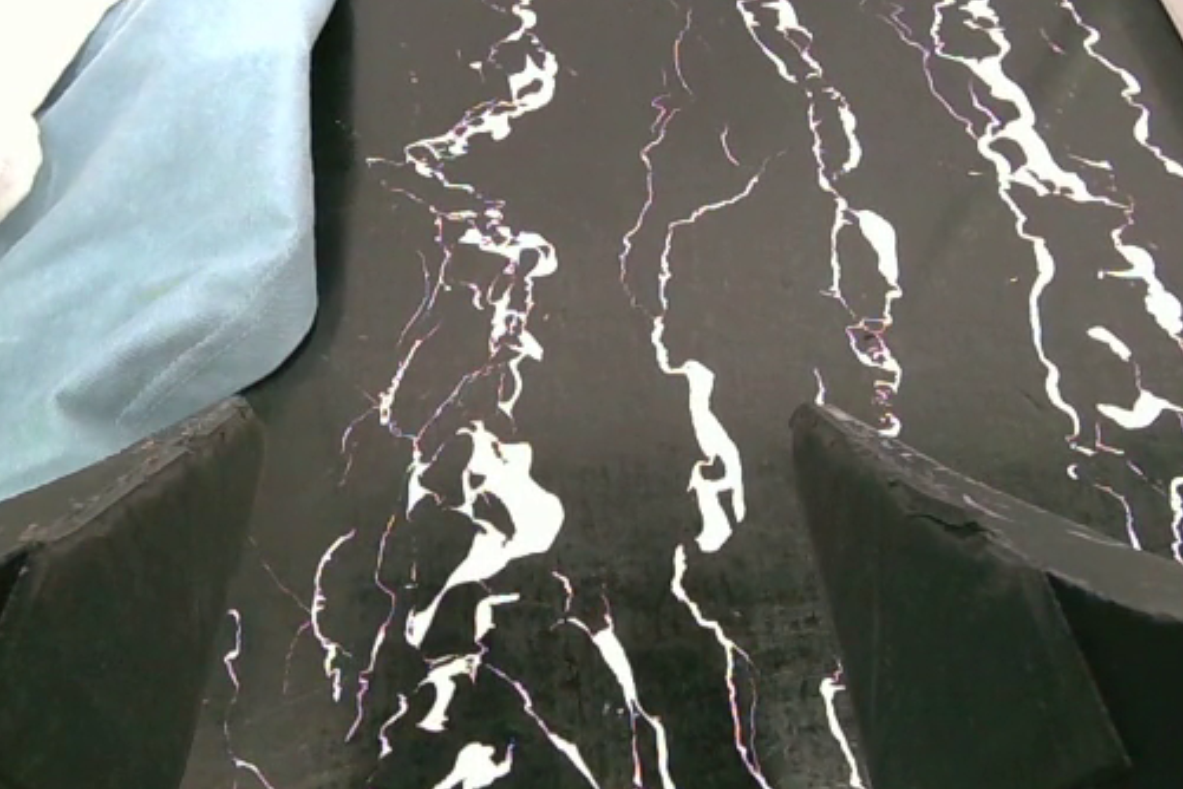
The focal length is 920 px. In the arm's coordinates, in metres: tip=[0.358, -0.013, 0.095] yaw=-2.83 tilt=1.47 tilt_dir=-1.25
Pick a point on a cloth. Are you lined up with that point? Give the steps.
Cloth: pixel (142, 287)
Spot straight below the gripper: (569, 598)
Offset right in the image ≈ -0.118 m
Offset up in the image ≈ 0.083 m
Image right, in the arm's axes = (cos(yaw), sin(yaw)) = (cos(-2.83), sin(-2.83)) = (-0.952, -0.307)
Image up, in the arm's axes = (-sin(yaw), cos(yaw)) = (0.307, -0.952)
Move = offset right × image right + offset up × image up = -0.118 × (-0.952, -0.307) + 0.083 × (0.307, -0.952) = (0.138, -0.043) m
Goal = tip + move = (0.358, -0.013) + (0.138, -0.043) = (0.496, -0.056) m
Length of the move = √(0.138² + (-0.043)²) = 0.145 m
Lined up (within 0.02 m)? 0.145 ≥ 0.02, so no
